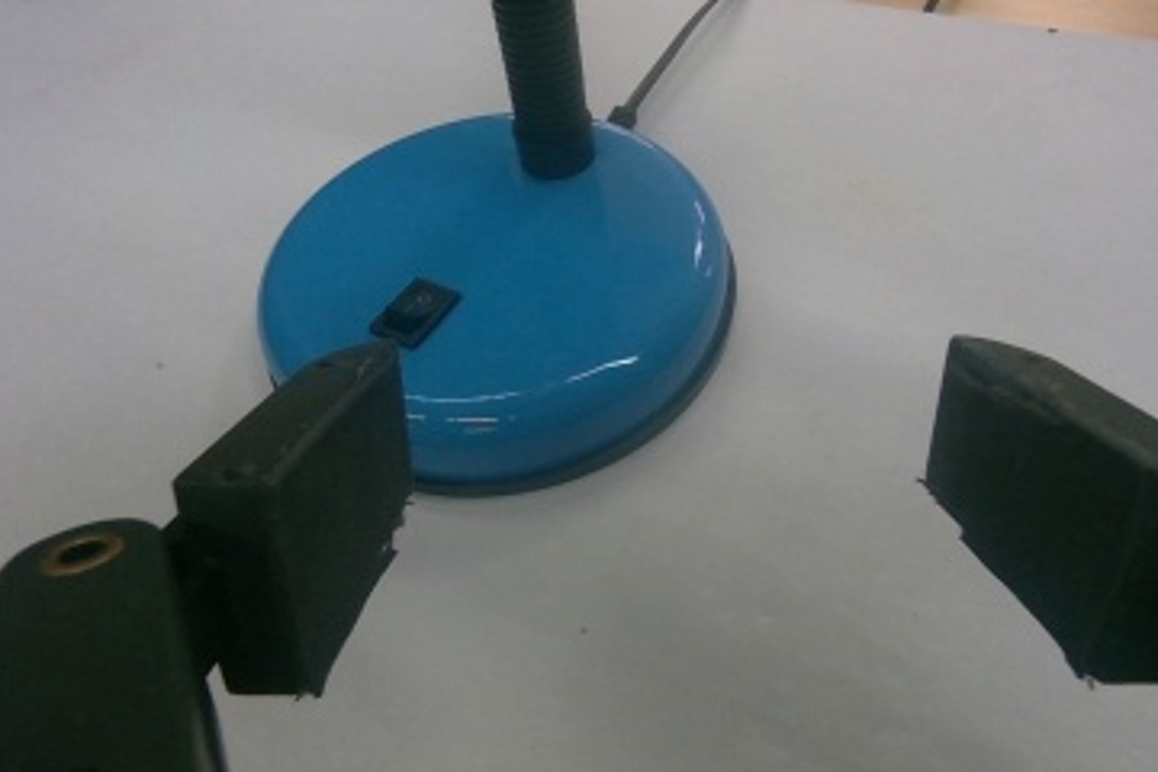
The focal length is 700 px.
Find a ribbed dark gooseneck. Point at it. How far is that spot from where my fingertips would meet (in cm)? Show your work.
Where the fingertips would meet: at (675, 426), depth: about 11.2 cm
Ribbed dark gooseneck: at (551, 91), depth: about 19.6 cm
Forward = object depth - fingertip depth = 19.6 - 11.2 = 8.4 cm
Right of the fingertips: about -2.8 cm
Down from the fingertips: about -8.9 cm
Straight-line distance = sqrt(forward^2 + right^2 + down^2) = sqrt(8.4^2 + (-2.8)^2 + (-8.9)^2) = 12.6 cm
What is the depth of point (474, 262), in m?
0.195
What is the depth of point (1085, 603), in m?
0.074
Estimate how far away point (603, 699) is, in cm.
14.8
